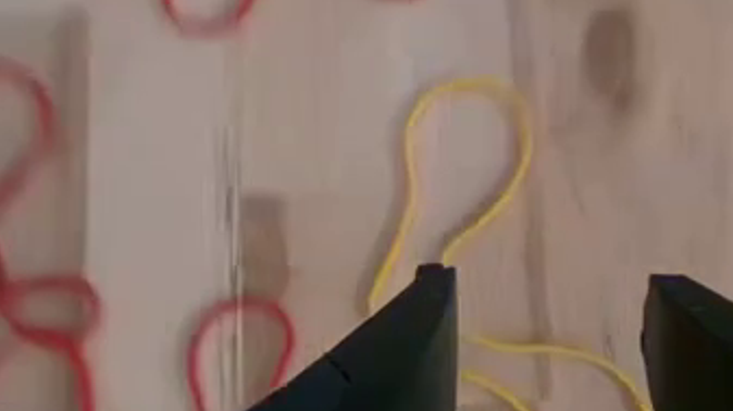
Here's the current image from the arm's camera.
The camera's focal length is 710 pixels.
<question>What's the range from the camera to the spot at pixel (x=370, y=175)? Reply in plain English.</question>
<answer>I'd estimate 20.9 cm.</answer>
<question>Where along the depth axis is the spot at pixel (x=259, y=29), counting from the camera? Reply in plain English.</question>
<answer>Approximately 21.5 cm.</answer>
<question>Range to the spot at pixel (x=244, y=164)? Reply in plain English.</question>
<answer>Maybe 21.3 cm.</answer>
